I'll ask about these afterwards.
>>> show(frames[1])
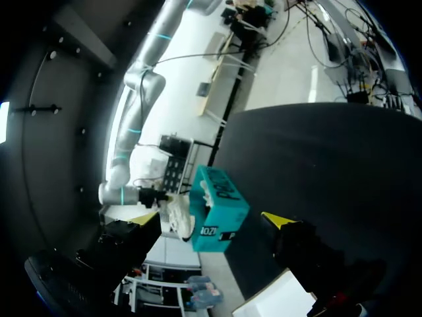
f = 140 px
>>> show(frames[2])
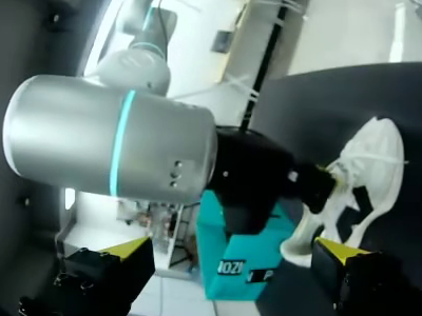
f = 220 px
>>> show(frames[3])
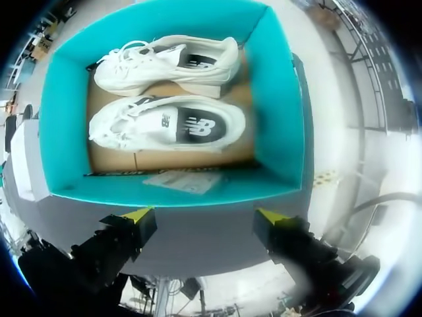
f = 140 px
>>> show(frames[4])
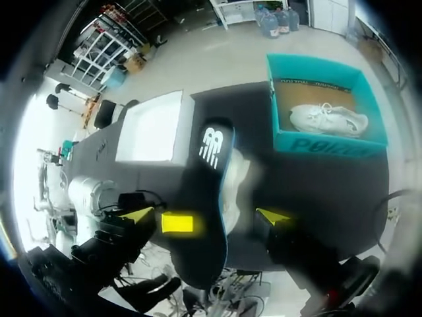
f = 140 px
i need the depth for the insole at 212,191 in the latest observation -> 0.162 m
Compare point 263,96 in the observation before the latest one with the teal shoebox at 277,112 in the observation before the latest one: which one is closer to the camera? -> the teal shoebox at 277,112 in the observation before the latest one
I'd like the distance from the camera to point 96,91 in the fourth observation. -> 3.157 m
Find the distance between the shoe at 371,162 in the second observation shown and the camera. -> 0.260 m
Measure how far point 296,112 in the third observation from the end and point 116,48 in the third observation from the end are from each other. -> 3.055 m
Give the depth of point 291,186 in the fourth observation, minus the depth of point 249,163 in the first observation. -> -0.232 m
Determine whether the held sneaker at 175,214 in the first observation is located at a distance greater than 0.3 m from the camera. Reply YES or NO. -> YES
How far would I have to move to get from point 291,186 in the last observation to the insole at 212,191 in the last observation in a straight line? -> 0.334 m
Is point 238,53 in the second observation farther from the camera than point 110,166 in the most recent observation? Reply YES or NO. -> YES
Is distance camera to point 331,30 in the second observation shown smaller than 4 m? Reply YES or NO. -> YES
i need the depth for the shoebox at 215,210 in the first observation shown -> 0.472 m
